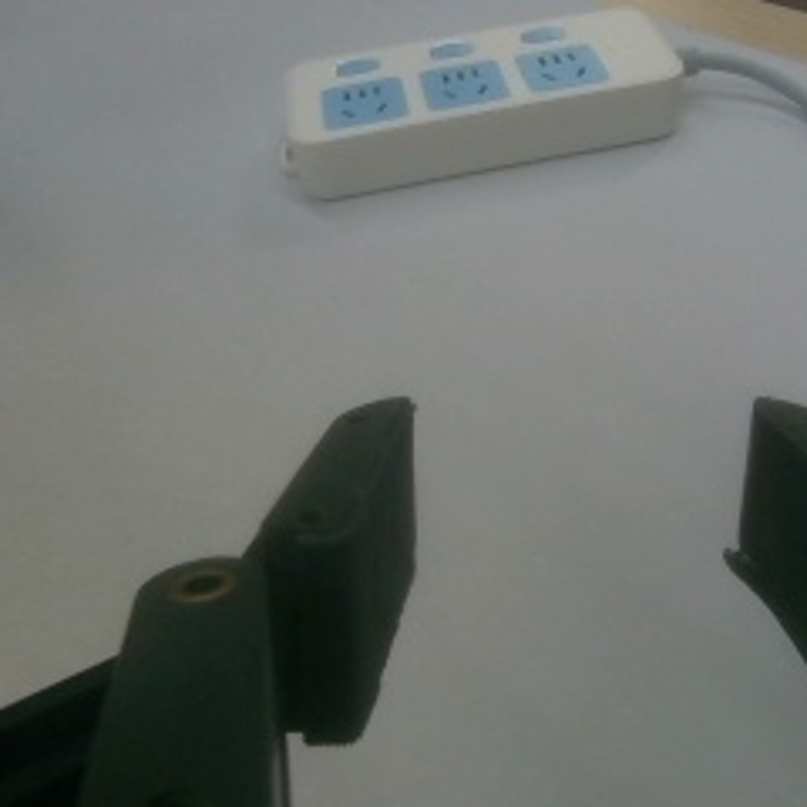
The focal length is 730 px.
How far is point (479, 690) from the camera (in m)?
0.184
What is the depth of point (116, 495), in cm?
22.6
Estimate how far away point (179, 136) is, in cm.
35.1
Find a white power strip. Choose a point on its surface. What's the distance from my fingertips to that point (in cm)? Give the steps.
Where the fingertips would meet: pixel (574, 445), depth ≈ 11.2 cm
White power strip: pixel (506, 95), depth ≈ 30.0 cm
Forward = object depth - fingertip depth = 30.0 - 11.2 = 18.8 cm
Right of the fingertips ≈ -1.3 cm
Down from the fingertips ≈ -13.3 cm
Total distance = √(forward² + right² + down²) = √(18.8² + (-1.3)² + (-13.3)²) = 23.1 cm
